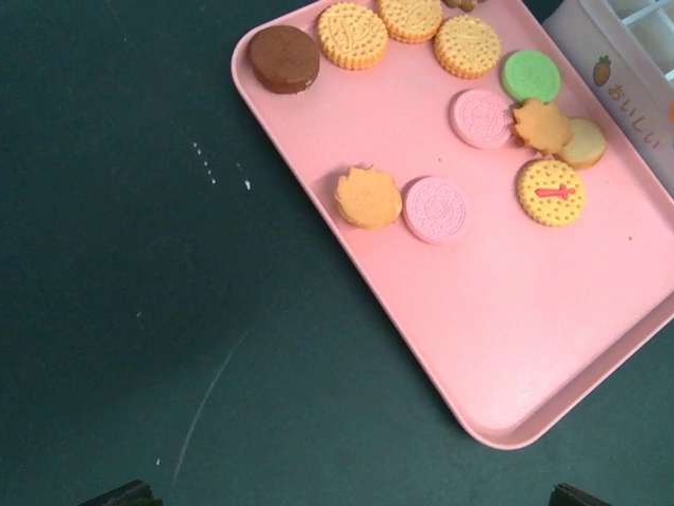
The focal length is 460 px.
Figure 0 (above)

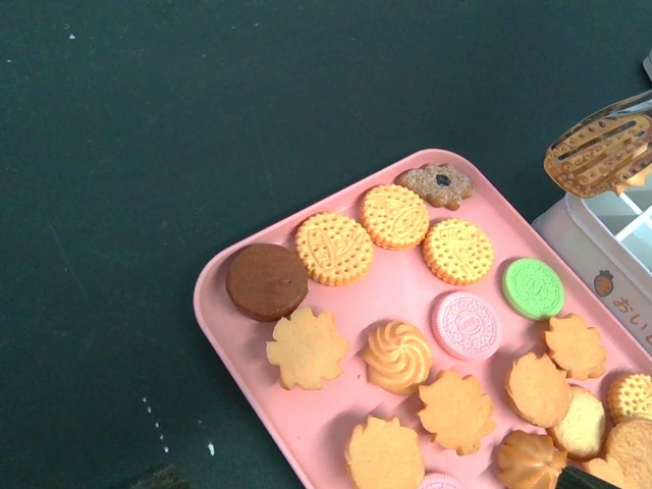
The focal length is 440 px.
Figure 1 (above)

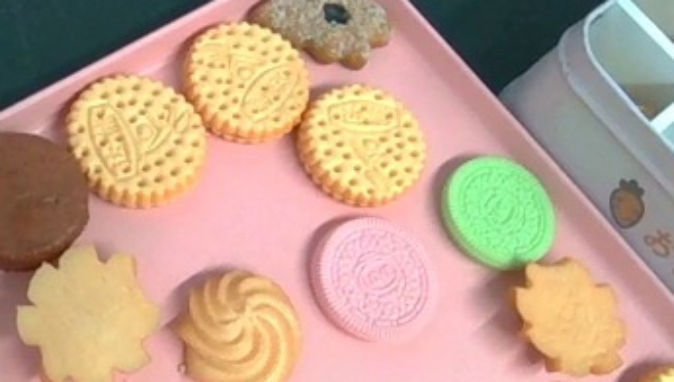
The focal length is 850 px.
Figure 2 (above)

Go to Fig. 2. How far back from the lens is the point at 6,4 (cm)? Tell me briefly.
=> Roughly 29.5 cm.
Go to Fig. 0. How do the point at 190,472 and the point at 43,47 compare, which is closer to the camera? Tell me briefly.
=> the point at 190,472
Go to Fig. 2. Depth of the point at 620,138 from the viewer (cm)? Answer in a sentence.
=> The point at 620,138 sits about 32.1 cm away.
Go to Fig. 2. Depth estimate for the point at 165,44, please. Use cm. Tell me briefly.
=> Somewhere near 30.2 cm.
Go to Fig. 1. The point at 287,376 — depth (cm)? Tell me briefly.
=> Approximately 22.6 cm.
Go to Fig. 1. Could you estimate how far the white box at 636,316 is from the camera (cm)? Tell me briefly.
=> Somewhere near 26.5 cm.
